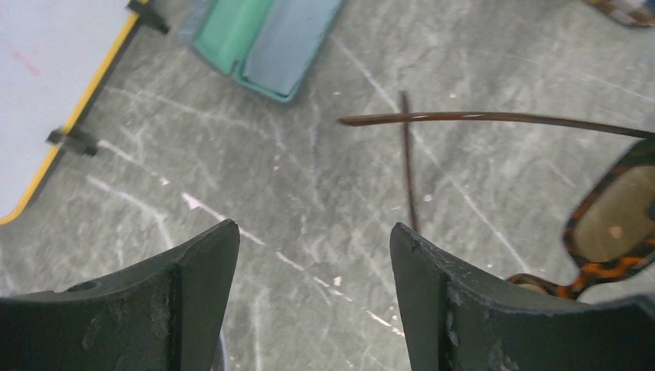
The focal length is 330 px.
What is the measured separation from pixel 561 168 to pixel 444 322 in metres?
0.281

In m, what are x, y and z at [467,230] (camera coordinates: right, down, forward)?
(0.127, 0.039, 0.298)

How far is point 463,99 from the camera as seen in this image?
1.009 feet

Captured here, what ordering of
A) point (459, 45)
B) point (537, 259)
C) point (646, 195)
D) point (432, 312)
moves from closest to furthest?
1. point (432, 312)
2. point (646, 195)
3. point (537, 259)
4. point (459, 45)

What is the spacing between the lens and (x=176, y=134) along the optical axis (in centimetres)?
34.1

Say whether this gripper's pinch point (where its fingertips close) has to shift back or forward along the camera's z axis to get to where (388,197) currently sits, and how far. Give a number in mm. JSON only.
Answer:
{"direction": "forward", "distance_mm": 160}

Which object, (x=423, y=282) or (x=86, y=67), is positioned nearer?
(x=423, y=282)

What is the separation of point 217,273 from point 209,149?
0.239m

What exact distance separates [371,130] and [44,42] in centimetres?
30.7

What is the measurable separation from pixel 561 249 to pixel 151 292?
32.4cm

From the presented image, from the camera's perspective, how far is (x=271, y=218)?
32.2 cm

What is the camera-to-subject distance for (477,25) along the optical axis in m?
0.311

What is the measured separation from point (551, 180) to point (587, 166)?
0.106ft

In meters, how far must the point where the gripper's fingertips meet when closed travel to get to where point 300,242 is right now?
0.172

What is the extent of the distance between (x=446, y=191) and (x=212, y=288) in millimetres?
241

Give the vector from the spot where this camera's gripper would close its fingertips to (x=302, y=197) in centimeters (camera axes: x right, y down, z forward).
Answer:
(-1.7, -0.8, 17.0)

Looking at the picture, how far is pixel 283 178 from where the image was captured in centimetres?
32.3

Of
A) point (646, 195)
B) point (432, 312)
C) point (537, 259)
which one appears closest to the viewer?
point (432, 312)

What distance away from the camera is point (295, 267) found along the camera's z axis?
1.035 feet

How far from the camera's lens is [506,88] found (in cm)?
30.3

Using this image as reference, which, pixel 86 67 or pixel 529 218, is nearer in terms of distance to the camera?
pixel 529 218

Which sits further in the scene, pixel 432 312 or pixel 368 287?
pixel 368 287

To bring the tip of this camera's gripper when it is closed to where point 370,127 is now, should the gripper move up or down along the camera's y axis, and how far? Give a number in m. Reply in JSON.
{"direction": "up", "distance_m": 0.075}

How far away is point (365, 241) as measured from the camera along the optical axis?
30.9 cm

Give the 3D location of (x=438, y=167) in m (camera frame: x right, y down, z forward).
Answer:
(0.102, -0.019, 0.306)

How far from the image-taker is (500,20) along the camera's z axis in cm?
30.9

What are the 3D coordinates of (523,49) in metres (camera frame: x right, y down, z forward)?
(0.181, -0.128, 0.304)
